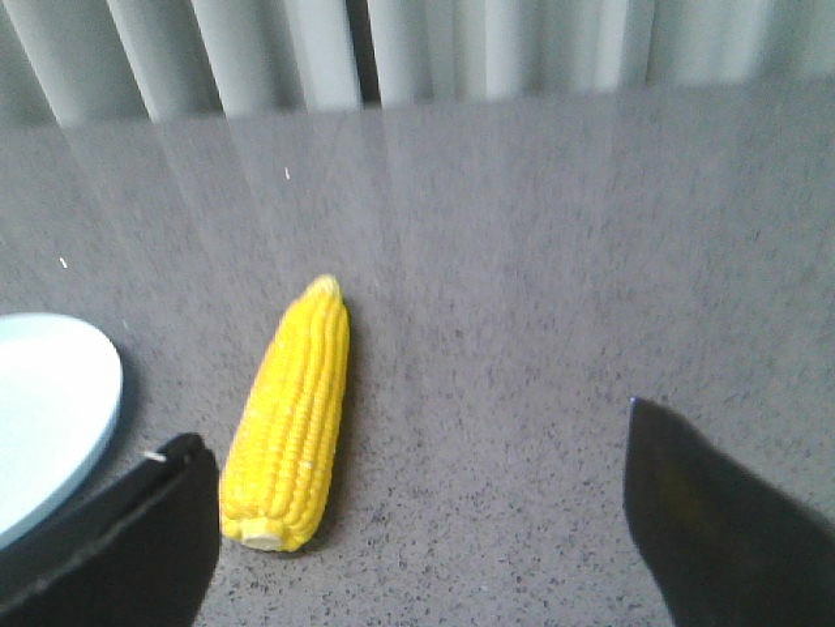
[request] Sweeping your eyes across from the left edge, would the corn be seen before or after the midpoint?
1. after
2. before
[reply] 2. before
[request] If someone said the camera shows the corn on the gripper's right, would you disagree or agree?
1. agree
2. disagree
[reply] 2. disagree
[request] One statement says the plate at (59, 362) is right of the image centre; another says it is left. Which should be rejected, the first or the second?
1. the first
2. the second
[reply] 1. the first
